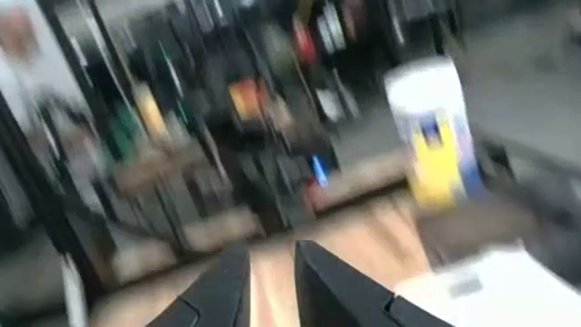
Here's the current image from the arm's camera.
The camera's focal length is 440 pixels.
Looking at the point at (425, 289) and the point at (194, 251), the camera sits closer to the point at (425, 289).
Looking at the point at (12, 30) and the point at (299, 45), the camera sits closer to the point at (12, 30).
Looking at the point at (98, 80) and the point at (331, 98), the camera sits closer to the point at (98, 80).
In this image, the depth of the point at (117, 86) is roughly 334 centimeters.
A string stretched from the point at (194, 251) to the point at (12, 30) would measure 282 centimeters.
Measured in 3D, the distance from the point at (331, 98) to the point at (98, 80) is 202 centimeters.
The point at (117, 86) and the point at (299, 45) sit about 163 centimeters from each other.
